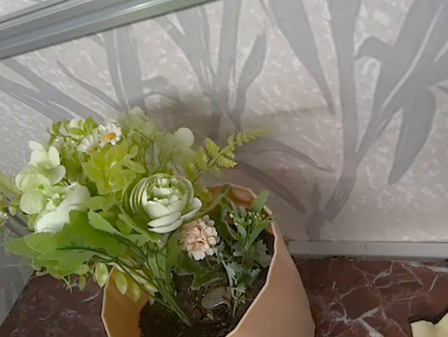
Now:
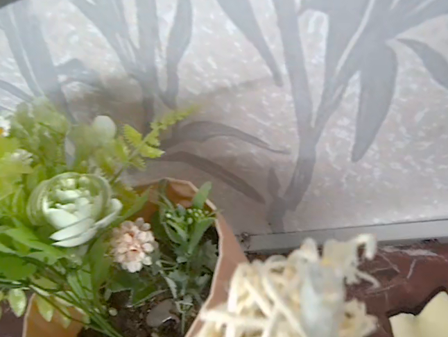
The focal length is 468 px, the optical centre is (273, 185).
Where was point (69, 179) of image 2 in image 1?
[163, 179]
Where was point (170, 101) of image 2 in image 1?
[235, 117]
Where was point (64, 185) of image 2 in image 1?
[159, 184]
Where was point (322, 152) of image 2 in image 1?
[363, 173]
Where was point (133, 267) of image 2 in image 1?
[198, 255]
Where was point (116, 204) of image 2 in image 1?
[197, 202]
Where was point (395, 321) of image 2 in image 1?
[416, 326]
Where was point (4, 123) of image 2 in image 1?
[116, 129]
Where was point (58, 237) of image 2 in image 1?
[153, 225]
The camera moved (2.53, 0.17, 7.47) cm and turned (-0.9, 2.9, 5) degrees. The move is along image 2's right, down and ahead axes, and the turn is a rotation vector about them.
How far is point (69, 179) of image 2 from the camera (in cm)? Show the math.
Match in image 1: (163, 179)
Lens distortion: small
Corrected for the turn = (163, 179) rotated by (0.9, -2.9, -5) degrees = (137, 182)
Parallax in x = 137 - 69 = 68 px
Pixels from centre = 137 - 273 = -136 px
Depth = (focal length × move right - pixels from centre × move ahead) / parallax = (468 × 2.53 - (-136) × 7.47) / 68 = (1184.04 - (-1015.92)) / 68 = 2199.96 / 68 = 32.4 cm
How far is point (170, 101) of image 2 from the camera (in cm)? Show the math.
Match in image 1: (235, 117)
Lens distortion: small, but non-square pixels can throw off triangulation
Depth ≈ 47.0 cm
